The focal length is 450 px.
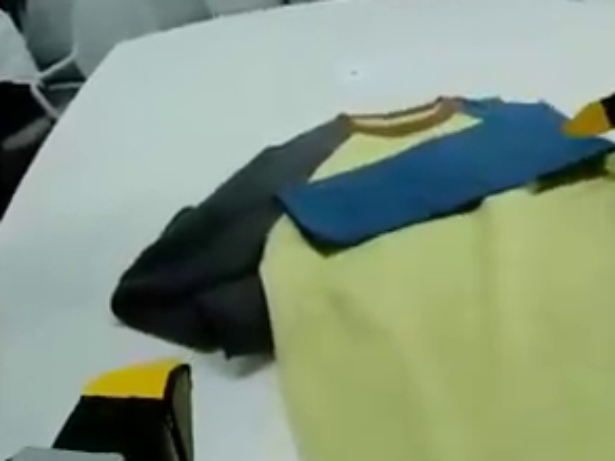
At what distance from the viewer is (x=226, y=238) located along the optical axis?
1.081ft

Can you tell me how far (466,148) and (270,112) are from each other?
24.7cm

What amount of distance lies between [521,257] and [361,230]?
0.117m

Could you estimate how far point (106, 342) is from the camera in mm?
291

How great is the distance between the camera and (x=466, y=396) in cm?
21.3

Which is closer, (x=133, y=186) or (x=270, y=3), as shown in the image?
(x=133, y=186)

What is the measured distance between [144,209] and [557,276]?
13.97 inches

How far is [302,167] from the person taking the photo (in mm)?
407

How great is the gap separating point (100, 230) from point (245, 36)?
590 millimetres

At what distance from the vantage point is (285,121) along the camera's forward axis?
50.4 centimetres

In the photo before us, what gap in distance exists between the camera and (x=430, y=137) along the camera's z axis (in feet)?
1.357

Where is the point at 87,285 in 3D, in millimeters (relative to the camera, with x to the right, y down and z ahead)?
(-187, 49, 339)

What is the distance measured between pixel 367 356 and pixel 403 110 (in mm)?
317

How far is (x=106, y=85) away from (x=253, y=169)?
0.517 metres

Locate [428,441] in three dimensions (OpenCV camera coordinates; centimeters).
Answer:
(5.1, 10.5, 19.9)

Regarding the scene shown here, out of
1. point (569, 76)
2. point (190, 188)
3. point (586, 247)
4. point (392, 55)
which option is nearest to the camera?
point (586, 247)

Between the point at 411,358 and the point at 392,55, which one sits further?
the point at 392,55

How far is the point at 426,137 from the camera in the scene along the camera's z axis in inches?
16.34

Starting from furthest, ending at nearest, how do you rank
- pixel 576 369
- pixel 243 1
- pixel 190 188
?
pixel 243 1
pixel 190 188
pixel 576 369

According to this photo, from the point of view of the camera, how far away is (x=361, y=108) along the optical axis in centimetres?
50.4

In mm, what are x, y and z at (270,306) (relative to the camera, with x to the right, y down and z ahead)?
(-24, 45, 267)

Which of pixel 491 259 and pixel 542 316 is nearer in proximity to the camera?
pixel 542 316

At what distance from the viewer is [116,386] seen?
101mm
